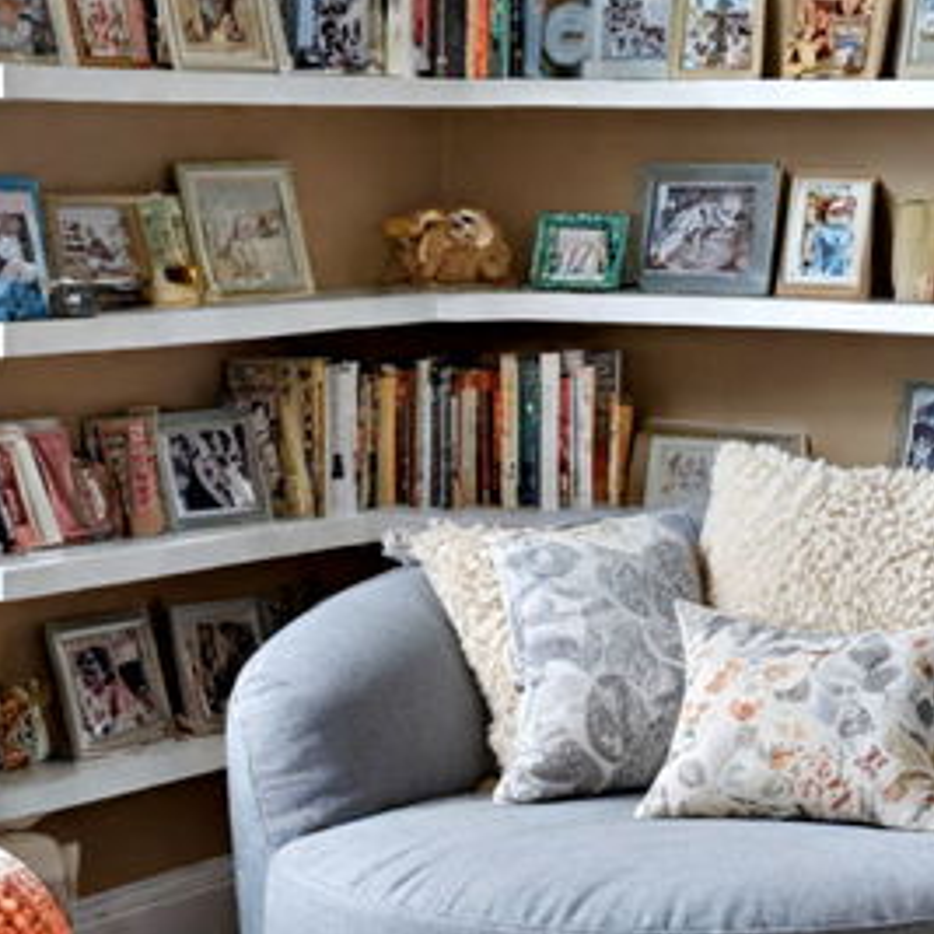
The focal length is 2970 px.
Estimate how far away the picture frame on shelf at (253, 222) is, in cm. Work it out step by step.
Opposite edges: (173, 169), (314, 291)
Real size: about 28.7 cm
Size in pixels = sqrt((314 - 173)^2 + (291 - 169)^2) = 186 px
Distance from the camera = focal length * real size / size in pixels = 2970 * 28.7 / 186 = 458.3 cm
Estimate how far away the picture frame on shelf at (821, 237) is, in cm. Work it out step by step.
Opposite edges: (827, 175), (827, 299)
Real size: about 19.2 cm
Size in pixels = 299 - 175 = 124 px
Distance from the camera = focal length * real size / size in pixels = 2970 * 19.2 / 124 = 459.9 cm
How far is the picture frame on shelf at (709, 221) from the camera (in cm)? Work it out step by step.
Opposite edges: (637, 230), (779, 230)
Real size: about 22.6 cm
Size in pixels = 779 - 637 = 142 px
Distance from the camera = focal length * real size / size in pixels = 2970 * 22.6 / 142 = 472.7 cm
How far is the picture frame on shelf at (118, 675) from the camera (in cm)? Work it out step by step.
Opposite edges: (94, 619), (123, 749)
Real size: about 19.4 cm
Size in pixels = sqrt((123 - 94)^2 + (749 - 619)^2) = 133 px
Distance from the camera = focal length * real size / size in pixels = 2970 * 19.4 / 133 = 433.2 cm
